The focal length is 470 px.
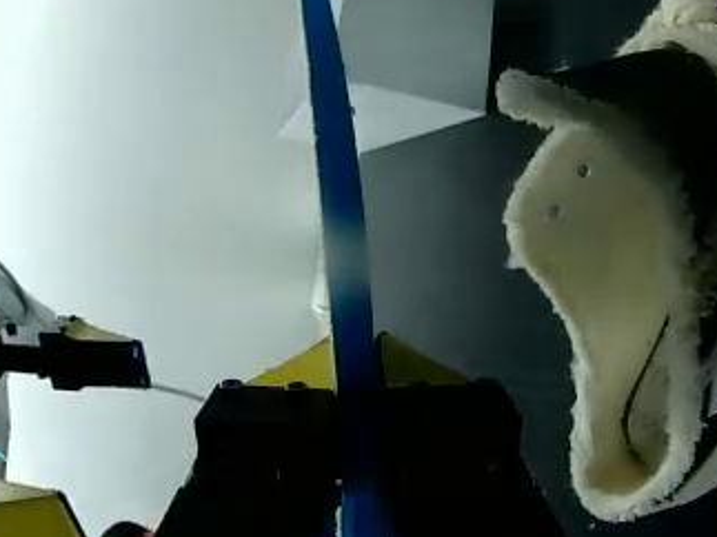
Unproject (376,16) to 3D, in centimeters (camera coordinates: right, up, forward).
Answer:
(1.4, 20.1, 33.8)

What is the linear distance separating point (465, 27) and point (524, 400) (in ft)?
1.00

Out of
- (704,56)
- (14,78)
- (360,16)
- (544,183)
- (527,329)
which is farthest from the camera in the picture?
(14,78)

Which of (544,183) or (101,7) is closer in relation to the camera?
(544,183)

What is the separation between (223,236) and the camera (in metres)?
1.54

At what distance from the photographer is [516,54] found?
33.3 centimetres

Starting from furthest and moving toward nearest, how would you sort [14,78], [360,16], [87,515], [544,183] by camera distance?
[87,515], [14,78], [360,16], [544,183]

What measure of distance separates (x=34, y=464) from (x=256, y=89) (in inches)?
68.40

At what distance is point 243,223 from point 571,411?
141.3 cm

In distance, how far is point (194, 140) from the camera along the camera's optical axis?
1.45m

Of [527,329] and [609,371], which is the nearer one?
[609,371]

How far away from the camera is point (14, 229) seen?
132.9cm

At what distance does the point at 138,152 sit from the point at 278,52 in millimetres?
587

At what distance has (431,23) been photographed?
35.2cm

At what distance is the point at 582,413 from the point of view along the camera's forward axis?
178 millimetres

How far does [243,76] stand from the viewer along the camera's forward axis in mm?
1442

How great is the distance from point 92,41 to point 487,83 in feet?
4.88

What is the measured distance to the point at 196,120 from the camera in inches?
56.45

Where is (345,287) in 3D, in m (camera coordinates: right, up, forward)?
(-0.003, -0.004, 0.096)

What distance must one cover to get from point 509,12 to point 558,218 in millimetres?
276

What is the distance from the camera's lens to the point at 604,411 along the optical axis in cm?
17.0

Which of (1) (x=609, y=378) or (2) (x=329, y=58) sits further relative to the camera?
(1) (x=609, y=378)

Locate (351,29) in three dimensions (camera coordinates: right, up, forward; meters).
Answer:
(-0.006, 0.186, 0.334)
